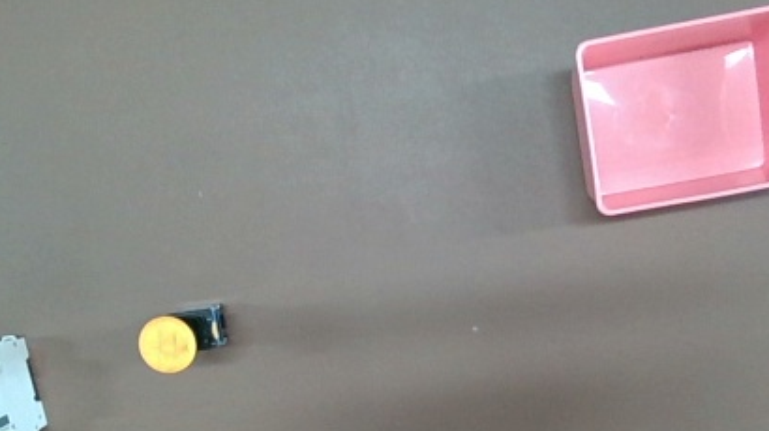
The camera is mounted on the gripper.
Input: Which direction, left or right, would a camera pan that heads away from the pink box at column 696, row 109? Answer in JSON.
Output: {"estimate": "left"}
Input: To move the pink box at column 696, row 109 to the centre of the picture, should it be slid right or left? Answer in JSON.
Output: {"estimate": "left"}
